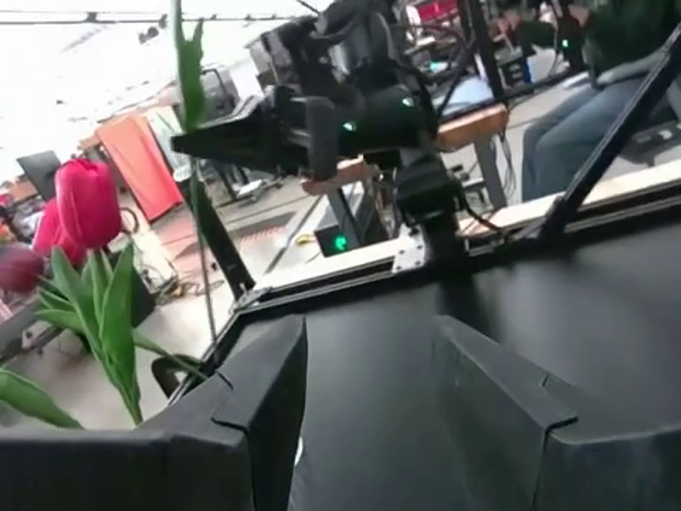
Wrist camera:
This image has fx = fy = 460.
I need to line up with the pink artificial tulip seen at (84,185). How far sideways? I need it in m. I'd say 0.137 m left.
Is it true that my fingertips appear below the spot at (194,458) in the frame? No.
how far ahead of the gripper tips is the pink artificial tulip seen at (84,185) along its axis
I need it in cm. 13.5 cm along the approach axis.
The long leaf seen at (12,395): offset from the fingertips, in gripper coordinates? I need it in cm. Go 17.8 cm left, 9.3 cm down and 10.3 cm forward.
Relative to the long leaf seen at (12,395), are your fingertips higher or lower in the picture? In the picture, the fingertips appear higher than the long leaf seen at (12,395).
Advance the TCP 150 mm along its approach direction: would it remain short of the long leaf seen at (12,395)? no
